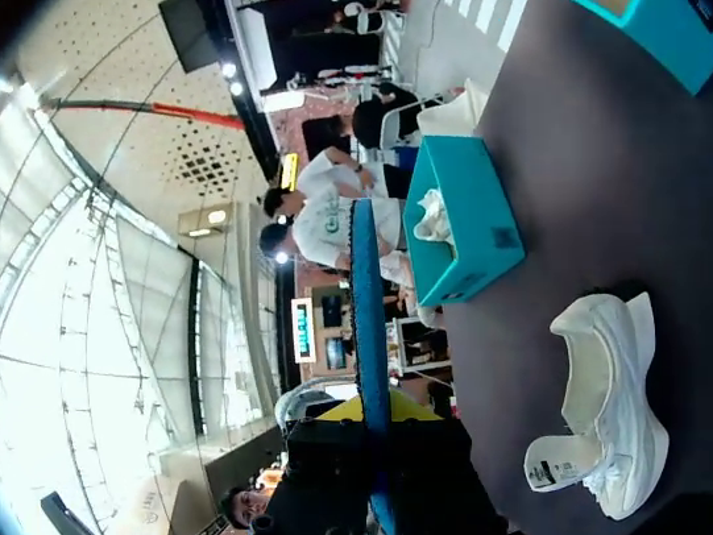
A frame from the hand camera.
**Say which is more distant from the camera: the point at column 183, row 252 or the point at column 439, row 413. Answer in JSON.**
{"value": "point at column 183, row 252"}

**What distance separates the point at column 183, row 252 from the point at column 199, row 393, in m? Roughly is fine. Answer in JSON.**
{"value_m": 3.4}

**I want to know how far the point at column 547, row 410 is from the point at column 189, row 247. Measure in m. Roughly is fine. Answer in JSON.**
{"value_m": 7.5}

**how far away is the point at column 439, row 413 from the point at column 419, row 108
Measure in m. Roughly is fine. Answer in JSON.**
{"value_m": 2.7}

